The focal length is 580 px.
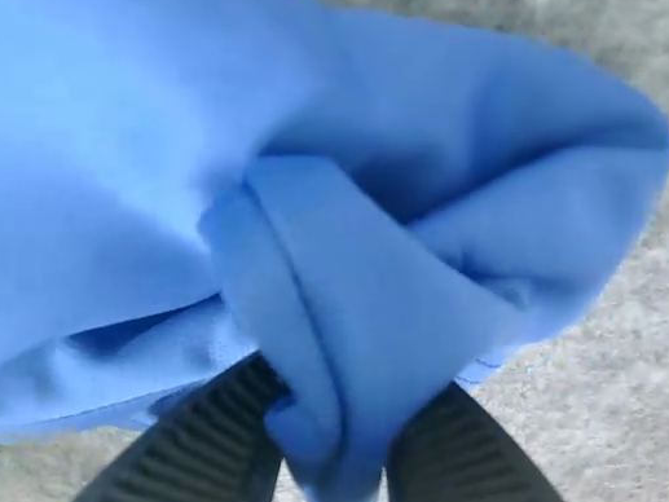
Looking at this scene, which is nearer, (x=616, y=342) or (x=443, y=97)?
(x=443, y=97)

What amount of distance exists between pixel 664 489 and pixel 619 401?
0.059 meters

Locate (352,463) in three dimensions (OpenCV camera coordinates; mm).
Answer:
(3, 38, 104)

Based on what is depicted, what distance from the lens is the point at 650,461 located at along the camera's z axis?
209mm

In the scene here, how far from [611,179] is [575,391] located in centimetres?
10.2

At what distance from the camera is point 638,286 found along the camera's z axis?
0.162 meters

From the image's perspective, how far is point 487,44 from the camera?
10.8 centimetres

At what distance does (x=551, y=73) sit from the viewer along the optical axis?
0.110m

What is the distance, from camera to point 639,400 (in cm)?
19.0

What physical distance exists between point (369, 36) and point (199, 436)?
74 millimetres

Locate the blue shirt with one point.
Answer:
[127, 136]

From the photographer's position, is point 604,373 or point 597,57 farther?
point 604,373

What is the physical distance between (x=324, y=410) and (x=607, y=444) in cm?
14.8

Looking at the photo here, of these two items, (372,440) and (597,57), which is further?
(597,57)

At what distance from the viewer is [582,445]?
205 millimetres

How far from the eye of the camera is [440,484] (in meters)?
0.088

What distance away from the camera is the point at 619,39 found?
121 millimetres

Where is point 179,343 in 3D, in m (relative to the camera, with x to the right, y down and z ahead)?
(-0.033, 0.019, 0.124)
